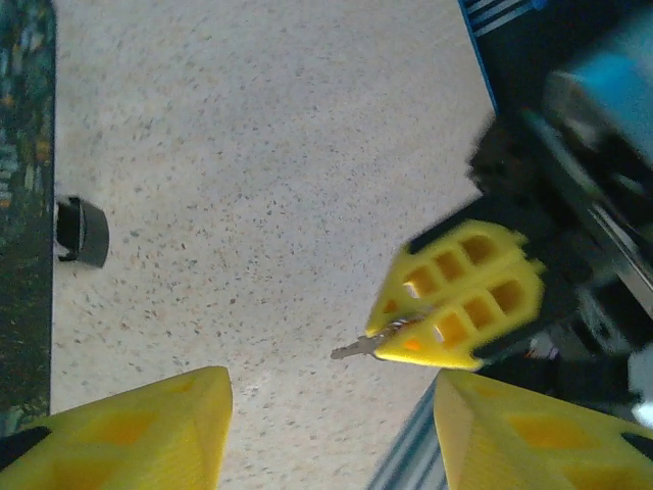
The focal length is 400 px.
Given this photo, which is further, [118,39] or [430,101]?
[430,101]

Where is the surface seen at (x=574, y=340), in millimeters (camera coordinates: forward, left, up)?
(168, -106, -41)

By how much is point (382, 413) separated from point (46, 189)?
0.306 meters

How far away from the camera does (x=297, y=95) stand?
0.332m

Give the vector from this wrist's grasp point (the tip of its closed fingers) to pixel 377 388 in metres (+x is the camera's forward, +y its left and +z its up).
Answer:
(0.254, -0.043, -0.092)

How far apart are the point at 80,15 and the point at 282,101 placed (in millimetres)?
142

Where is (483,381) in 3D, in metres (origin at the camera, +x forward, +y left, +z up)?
(0.082, -0.032, -0.028)

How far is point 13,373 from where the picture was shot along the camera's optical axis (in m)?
0.125

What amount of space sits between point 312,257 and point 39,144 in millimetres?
206

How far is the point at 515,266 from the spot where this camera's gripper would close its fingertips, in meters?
0.082

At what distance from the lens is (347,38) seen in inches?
15.31

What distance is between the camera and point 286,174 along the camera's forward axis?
1.019 feet

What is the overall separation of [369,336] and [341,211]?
0.204 meters

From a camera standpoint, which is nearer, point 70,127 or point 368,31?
point 70,127

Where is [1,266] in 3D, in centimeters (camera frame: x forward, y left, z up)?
(12.6, 10.4, -0.7)

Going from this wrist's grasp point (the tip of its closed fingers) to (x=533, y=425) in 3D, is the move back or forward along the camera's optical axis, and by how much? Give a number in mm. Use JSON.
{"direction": "back", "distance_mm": 24}

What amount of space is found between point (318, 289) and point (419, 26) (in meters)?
0.376

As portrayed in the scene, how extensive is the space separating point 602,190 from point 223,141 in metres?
0.224

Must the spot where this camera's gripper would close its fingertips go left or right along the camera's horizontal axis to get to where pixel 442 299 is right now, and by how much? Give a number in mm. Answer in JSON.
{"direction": "right", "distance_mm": 40}

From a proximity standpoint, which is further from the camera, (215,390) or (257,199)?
(257,199)

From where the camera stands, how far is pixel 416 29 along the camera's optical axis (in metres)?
0.488

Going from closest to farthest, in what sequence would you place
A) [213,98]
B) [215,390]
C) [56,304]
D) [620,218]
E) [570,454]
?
[570,454] < [215,390] < [620,218] < [56,304] < [213,98]

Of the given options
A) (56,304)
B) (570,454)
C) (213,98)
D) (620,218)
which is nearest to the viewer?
(570,454)

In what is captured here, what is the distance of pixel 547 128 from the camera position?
0.473 ft

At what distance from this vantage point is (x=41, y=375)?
5.09 inches

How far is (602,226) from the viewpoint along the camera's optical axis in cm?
13.1

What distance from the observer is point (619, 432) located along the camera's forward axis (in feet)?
0.204
